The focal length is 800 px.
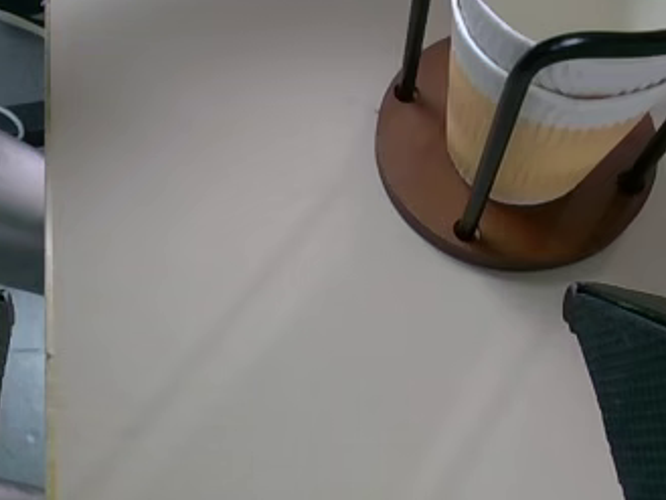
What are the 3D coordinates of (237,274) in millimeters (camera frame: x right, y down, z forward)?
(-39, 10, 317)

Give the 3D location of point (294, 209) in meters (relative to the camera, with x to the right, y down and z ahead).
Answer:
(-0.017, -0.017, 0.329)

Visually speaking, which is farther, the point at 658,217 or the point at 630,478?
the point at 658,217

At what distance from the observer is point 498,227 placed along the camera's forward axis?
318 mm

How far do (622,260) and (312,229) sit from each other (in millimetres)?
118

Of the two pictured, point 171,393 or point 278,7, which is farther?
point 278,7

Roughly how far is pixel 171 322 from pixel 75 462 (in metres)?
0.06

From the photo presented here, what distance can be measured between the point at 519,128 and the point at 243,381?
13.4 centimetres

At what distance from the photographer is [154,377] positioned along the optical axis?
301mm

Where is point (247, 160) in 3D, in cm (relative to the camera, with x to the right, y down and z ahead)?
(-3.7, -3.8, 33.7)

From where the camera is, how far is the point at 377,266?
1.052 feet

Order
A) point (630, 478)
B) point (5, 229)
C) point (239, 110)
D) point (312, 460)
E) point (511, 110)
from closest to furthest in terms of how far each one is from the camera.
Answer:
1. point (630, 478)
2. point (511, 110)
3. point (312, 460)
4. point (239, 110)
5. point (5, 229)

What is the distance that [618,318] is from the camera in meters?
0.10

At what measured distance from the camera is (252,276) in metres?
0.32

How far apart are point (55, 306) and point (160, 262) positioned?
0.151 feet

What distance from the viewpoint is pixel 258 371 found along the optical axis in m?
0.30

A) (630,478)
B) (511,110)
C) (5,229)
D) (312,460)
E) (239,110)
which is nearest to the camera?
(630,478)

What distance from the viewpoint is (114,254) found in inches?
12.52

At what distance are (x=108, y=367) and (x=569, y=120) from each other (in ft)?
0.61

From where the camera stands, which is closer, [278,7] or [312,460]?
[312,460]

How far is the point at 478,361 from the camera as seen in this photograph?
12.09 inches

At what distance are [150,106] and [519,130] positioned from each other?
0.547 feet

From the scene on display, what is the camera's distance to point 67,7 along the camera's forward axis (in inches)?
14.35
